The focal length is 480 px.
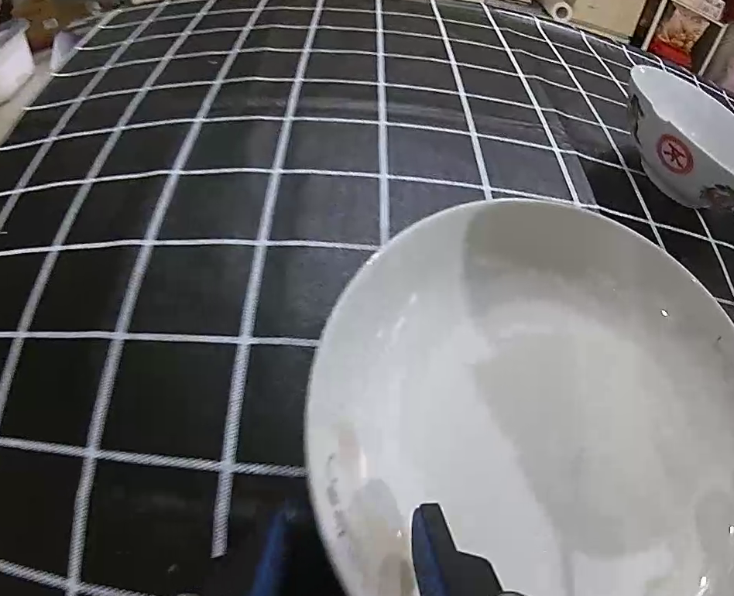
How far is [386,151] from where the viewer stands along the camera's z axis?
0.231 metres

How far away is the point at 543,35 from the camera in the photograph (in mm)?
369

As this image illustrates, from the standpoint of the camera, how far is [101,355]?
6.11 inches

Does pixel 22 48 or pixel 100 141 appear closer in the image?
pixel 100 141

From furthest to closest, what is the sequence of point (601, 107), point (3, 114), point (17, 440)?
point (3, 114) > point (601, 107) > point (17, 440)

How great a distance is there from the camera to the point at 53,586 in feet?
0.346

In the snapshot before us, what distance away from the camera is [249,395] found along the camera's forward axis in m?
0.151

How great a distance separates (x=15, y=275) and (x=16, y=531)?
0.117 m

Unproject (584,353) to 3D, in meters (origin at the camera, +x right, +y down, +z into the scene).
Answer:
(0.080, 0.017, 0.160)

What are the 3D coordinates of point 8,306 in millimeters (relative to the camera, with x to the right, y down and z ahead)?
(-156, -5, 165)

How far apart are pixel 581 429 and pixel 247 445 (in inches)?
4.43

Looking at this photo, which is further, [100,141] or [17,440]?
[100,141]

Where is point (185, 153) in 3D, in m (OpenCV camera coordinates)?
(-0.090, -0.077, 0.222)

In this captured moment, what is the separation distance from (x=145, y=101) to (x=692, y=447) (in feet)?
1.082

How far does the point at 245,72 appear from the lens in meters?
0.274

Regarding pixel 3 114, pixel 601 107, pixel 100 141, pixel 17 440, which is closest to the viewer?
pixel 17 440

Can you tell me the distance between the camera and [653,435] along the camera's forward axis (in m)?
0.146

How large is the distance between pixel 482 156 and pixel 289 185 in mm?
101

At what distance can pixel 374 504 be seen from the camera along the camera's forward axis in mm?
116

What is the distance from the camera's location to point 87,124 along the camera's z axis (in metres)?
0.241

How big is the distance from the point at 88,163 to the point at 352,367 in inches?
7.68

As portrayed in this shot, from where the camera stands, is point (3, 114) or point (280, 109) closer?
point (280, 109)

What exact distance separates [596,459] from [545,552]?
1.47 inches
